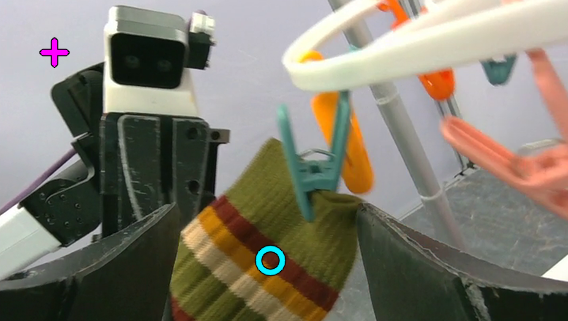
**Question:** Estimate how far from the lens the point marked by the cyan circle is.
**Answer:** 15.4 cm.

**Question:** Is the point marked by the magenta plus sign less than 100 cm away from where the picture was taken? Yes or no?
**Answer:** Yes.

